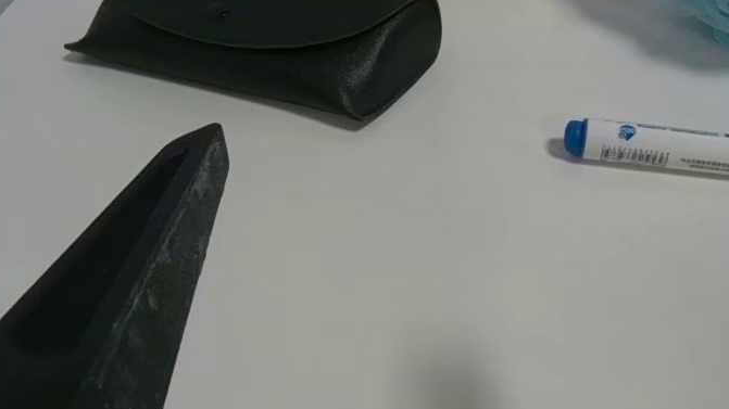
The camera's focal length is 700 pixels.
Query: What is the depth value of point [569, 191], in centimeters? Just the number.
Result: 26.2
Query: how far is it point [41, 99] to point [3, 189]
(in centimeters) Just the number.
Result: 6.1
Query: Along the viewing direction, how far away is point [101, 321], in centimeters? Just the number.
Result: 8.1
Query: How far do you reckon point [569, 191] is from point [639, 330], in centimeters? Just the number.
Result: 6.4
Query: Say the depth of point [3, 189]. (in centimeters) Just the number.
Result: 28.7
